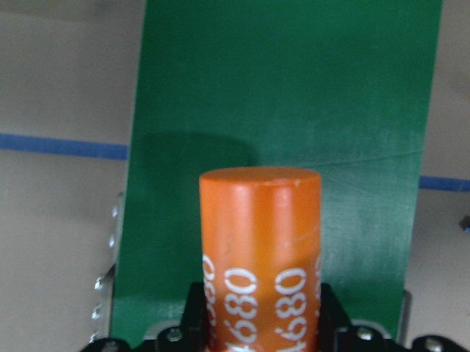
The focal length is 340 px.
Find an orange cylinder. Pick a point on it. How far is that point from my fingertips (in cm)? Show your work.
Where the fingertips would meet: pixel (263, 299), depth: about 16.0 cm
Orange cylinder: pixel (260, 212), depth: about 11.4 cm
Ahead = object depth - fingertip depth = 11.4 - 16.0 = -4.6 cm
Right of the fingertips: about -0.4 cm
Down from the fingertips: about -4.6 cm
Distance = sqrt(ahead^2 + right^2 + down^2) = sqrt((-4.6)^2 + (-0.4)^2 + (-4.6)^2) = 6.5 cm
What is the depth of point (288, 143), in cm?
16.8
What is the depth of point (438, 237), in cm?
26.8
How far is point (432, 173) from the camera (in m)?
0.26
